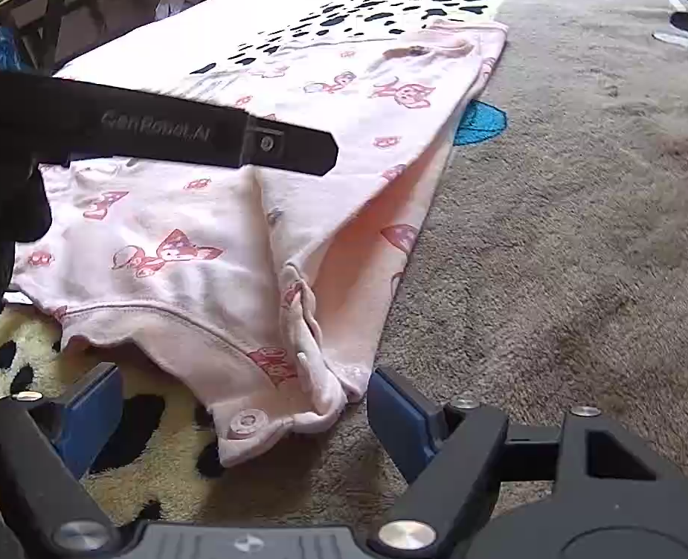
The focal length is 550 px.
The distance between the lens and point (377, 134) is 0.285 metres.
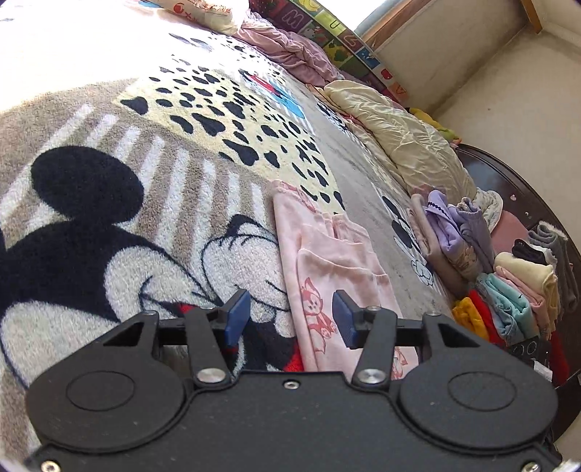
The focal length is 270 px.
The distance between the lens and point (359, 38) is 1.259 metres.
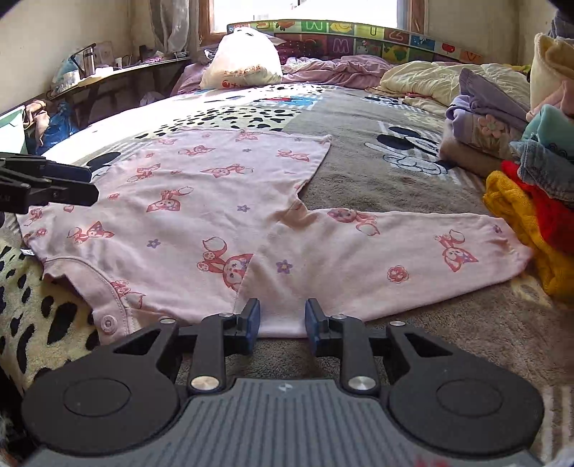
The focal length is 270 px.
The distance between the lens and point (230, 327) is 0.095 metres.
